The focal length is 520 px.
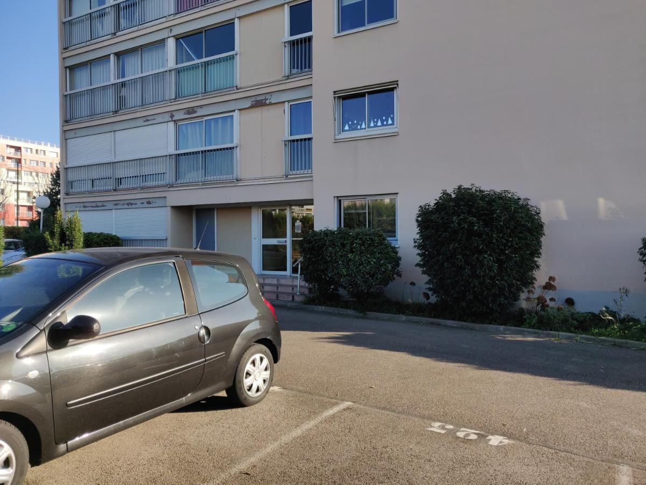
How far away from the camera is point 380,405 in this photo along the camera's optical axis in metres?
5.07

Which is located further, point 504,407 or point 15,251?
point 15,251

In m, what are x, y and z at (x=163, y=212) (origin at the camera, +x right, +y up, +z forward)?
(-5.24, 1.00, 17.05)

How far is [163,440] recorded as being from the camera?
165 inches

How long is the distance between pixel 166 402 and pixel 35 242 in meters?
16.2

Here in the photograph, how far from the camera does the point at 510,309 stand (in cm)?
1025

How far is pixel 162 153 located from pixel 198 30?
13.4 feet

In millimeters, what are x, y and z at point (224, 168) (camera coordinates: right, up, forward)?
(-3010, 2255, 15758)

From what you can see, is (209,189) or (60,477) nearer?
(60,477)

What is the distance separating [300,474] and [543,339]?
6.46 metres

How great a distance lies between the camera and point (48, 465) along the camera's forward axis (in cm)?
377

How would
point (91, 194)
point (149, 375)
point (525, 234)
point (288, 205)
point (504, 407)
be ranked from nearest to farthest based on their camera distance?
point (149, 375)
point (504, 407)
point (525, 234)
point (288, 205)
point (91, 194)

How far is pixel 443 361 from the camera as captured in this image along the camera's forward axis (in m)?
6.96

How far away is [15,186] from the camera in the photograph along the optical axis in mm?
76875

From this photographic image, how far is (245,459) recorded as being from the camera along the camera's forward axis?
3857 mm

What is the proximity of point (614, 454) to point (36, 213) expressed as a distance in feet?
177

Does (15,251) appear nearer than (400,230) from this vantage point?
No

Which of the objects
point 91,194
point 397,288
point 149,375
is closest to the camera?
point 149,375

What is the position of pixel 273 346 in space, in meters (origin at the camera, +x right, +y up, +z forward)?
(-0.51, -1.08, 5.38)

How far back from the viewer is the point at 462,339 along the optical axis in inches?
339

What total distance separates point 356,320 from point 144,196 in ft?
33.2

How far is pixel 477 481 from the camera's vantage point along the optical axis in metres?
3.52

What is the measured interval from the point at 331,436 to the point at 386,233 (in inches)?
344
